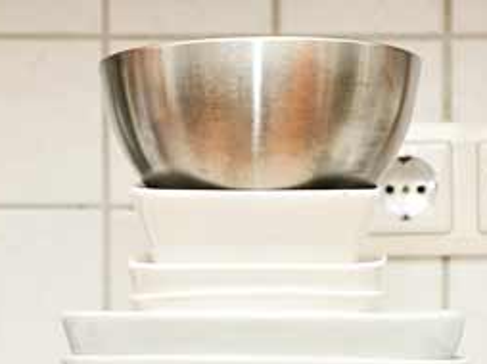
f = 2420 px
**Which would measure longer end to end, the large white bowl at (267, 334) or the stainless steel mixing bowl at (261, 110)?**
large white bowl

